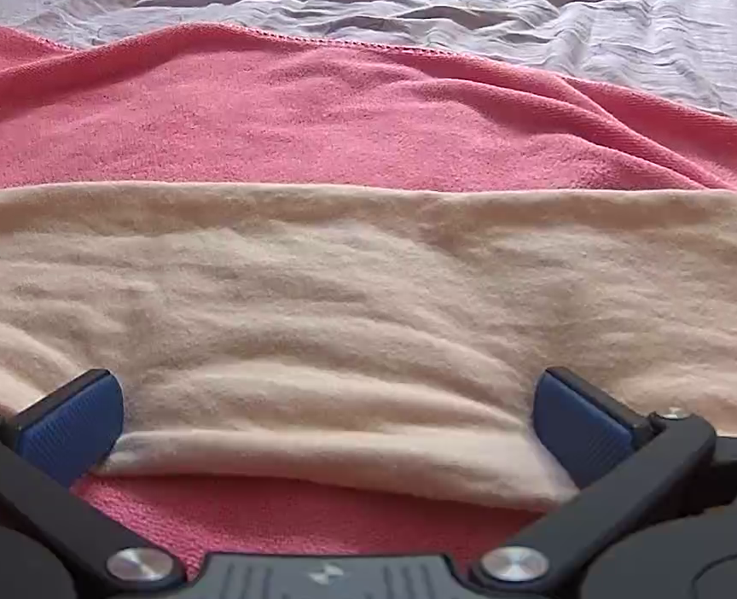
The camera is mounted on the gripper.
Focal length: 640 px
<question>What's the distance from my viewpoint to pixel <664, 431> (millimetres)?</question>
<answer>~92 mm</answer>
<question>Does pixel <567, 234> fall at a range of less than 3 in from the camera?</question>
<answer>No</answer>
